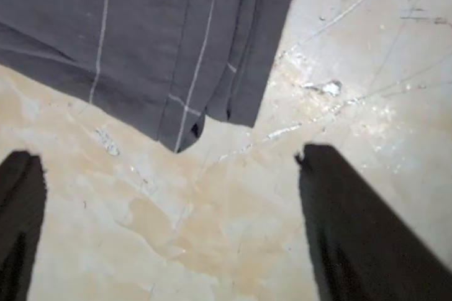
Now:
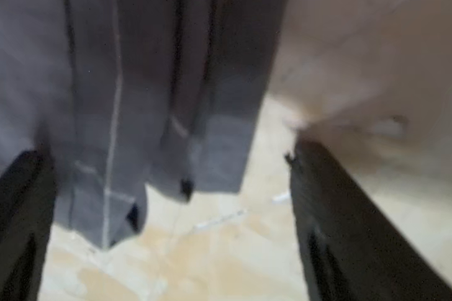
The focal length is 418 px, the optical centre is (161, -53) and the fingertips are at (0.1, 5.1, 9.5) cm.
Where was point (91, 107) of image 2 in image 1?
[185, 59]
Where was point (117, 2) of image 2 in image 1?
[214, 2]
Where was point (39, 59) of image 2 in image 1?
[164, 30]
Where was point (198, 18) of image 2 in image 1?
[244, 16]
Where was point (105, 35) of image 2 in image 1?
[203, 18]
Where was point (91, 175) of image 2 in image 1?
[176, 101]
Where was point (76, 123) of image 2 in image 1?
[175, 69]
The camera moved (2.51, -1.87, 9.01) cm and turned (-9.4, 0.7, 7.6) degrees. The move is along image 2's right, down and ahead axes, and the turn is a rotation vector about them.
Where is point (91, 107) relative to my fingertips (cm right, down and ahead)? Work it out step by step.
Match in image 1: (185, 59)
Lens distortion: small
Without the rotation = (185, 59) rotated by (9.4, -0.7, -7.6) degrees = (189, -16)
Disparity in y = -16 - 107 = -123 px
Pixels from centre = -16 - (-53) = 37 px
Depth = (focal length × move down - pixels from centre × move ahead) / disparity = (418 × (-1.87) - 37 × 9.01) / (-123) = (-781.66 - 333.37) / (-123) = -1115.03 / (-123) = 9.1 cm
Right of the camera ≈ -1.5 cm
Down from the camera ≈ 3.3 cm
From the fingertips = (right, down, depth) - fingertips = (-1.5, 3.3, 9.1) - (0.1, 5.1, 9.5) = (-1.6, -1.8, -0.4) cm
Between the fingers? maybe
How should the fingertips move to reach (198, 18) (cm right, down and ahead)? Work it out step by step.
Match in image 1: (244, 16)
Lens distortion: small
Without the rotation = (244, 16) rotated by (9.4, -0.7, -7.6) degrees = (242, -64)
Disparity in y = -64 - 18 = -82 px
Pixels from centre = -64 - (-53) = -11 px
Depth = (focal length × move down - pixels from centre × move ahead) / disparity = (418 × (-1.87) - (-11) × 9.01) / (-82) = (-781.66 - (-99.11)) / (-82) = -682.55 / (-82) = 8.3 cm
Right of the camera = (x - centre x) × depth / focal length = (198 - 161) × 8.3 / 418 = 0.7 cm
Down from the camera = (y - centre y) × depth / focal length = (18 - (-53)) × 8.3 / 418 = 1.4 cm
From the fingertips = (right, down, depth) - fingertips = (0.7, 1.4, 8.3) - (0.1, 5.1, 9.5) = (0.6, -3.7, -1.2) cm
Between the fingers? no
